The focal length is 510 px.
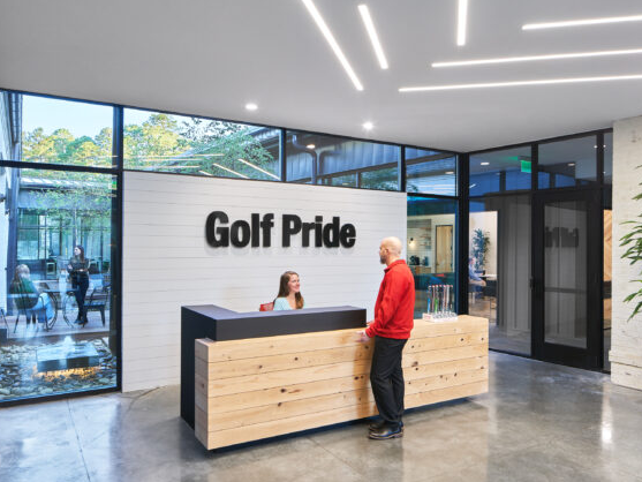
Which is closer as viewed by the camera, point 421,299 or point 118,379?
point 118,379

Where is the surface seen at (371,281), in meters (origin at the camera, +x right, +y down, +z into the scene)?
(0.70, 0.56, 6.92)

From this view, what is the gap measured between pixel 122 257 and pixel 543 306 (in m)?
5.21

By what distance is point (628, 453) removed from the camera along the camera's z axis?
12.0 feet

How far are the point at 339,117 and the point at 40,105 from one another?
3.01 meters

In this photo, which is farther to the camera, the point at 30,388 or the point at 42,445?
the point at 30,388

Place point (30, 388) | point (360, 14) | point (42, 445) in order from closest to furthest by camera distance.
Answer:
1. point (360, 14)
2. point (42, 445)
3. point (30, 388)

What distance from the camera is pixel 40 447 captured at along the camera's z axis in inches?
151

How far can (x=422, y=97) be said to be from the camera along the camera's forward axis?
492 centimetres

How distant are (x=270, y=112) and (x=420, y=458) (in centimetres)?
377

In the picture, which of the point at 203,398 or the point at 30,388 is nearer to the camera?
the point at 203,398

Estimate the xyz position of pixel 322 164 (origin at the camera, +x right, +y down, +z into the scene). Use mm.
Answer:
(17, -991, 6529)

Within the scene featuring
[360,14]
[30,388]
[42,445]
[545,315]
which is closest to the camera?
[360,14]

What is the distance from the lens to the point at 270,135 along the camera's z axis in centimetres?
622

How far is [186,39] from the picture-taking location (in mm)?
3652

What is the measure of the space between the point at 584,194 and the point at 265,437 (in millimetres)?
4820

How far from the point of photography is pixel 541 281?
6.62 m

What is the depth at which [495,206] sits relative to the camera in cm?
736

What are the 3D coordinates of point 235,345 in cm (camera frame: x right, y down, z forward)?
(-60, 74, 360)

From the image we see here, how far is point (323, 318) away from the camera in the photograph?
403 cm

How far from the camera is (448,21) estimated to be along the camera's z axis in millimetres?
3245

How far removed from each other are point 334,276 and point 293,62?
3.18 meters

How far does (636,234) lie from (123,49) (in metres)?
5.42
